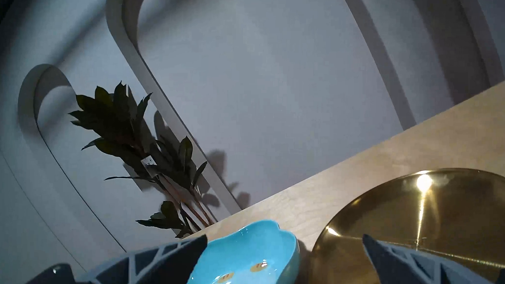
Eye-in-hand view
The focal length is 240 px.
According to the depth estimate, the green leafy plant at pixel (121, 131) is 126.7 cm from the camera.
